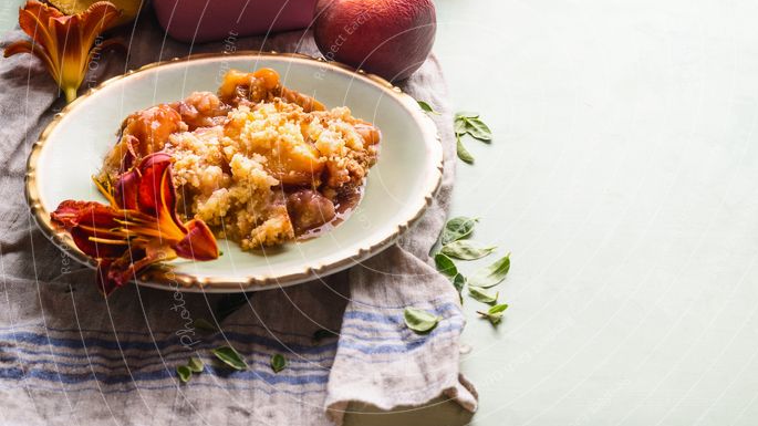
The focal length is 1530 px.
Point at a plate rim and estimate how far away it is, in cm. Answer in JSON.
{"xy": [247, 282], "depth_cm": 80.3}
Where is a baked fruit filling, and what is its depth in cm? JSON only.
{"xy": [255, 157], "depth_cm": 84.8}
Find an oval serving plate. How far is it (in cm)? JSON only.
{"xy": [235, 266], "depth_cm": 82.1}
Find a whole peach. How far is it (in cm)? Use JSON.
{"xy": [375, 20], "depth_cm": 95.1}
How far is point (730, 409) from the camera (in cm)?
83.5
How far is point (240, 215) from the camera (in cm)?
83.7
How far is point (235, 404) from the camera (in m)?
0.803
